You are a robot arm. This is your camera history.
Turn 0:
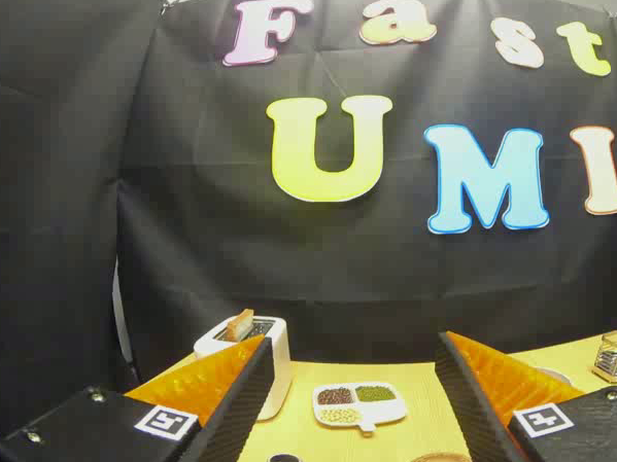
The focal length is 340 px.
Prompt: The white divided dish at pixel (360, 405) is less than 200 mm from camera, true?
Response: No

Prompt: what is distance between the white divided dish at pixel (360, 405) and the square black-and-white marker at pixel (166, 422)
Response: About 547 mm, straight-line.

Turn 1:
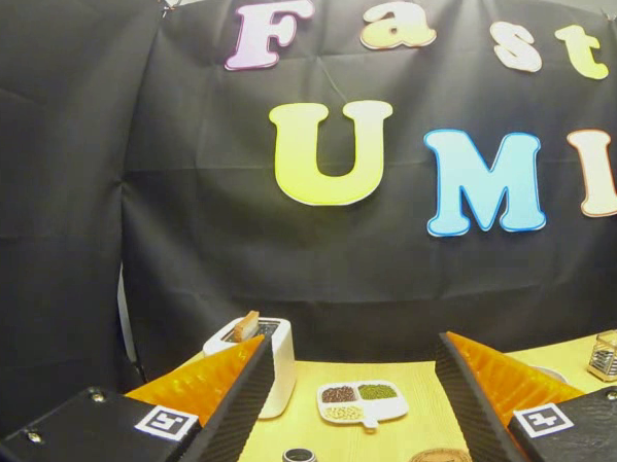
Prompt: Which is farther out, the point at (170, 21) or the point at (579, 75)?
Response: the point at (170, 21)

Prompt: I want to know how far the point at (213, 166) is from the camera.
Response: The camera is 866 mm from the point at (213, 166).

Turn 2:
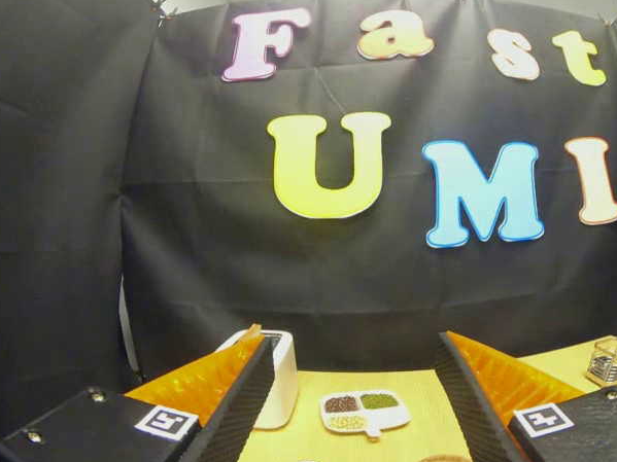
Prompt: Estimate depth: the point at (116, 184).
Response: The depth is 894 mm.

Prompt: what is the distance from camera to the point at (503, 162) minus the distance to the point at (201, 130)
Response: -123 mm.

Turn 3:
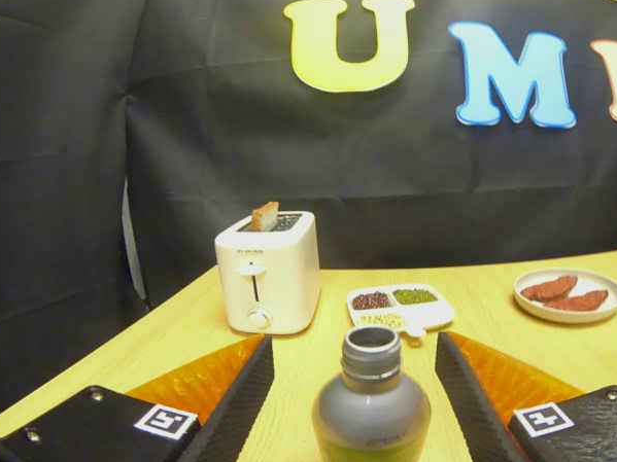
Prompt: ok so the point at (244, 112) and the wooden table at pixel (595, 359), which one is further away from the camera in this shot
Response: The more distant is the point at (244, 112).

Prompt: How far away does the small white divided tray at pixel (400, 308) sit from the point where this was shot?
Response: Close to 509 mm.

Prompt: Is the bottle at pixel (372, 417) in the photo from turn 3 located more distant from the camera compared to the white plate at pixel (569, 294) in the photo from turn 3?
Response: No

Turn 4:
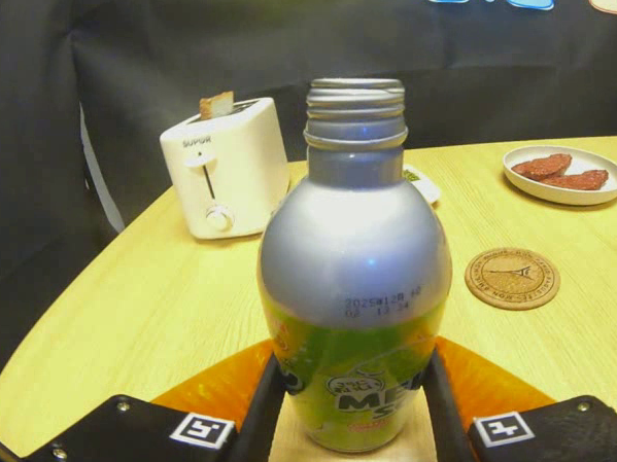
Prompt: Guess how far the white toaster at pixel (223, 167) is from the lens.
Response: Roughly 357 mm.

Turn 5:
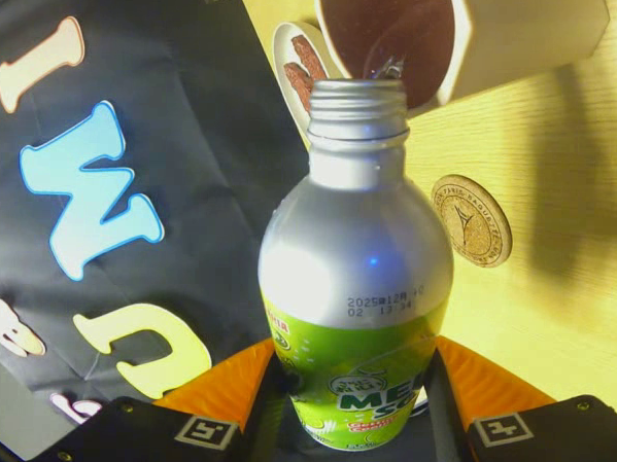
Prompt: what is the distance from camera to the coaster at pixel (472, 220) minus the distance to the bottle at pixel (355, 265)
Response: Roughly 223 mm farther from the camera.

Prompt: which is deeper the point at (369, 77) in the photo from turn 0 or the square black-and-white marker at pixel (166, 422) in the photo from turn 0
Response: It would be the point at (369, 77) in the photo from turn 0.

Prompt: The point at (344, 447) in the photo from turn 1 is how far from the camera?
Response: Estimated at 422 mm.

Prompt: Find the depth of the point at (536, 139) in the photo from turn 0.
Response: Roughly 729 mm.

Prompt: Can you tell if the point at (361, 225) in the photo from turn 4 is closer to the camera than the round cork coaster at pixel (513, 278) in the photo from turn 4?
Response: Yes

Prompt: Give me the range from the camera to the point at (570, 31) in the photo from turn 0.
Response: It's 726 mm away.

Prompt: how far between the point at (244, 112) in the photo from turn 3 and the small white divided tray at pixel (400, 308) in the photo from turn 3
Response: I get 591 mm.

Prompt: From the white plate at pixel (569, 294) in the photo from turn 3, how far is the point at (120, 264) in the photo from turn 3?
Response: They're about 1011 mm apart.

